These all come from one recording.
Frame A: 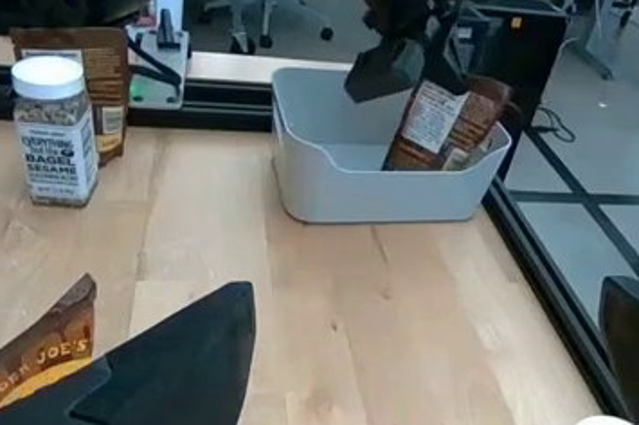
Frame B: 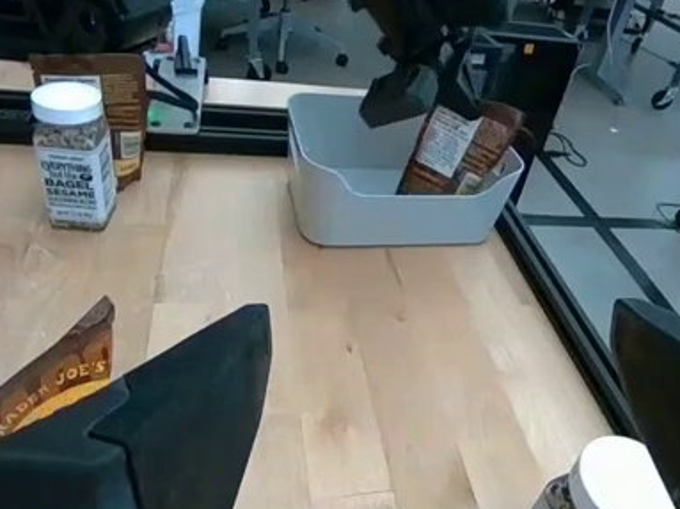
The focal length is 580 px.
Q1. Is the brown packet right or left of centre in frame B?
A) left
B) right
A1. A

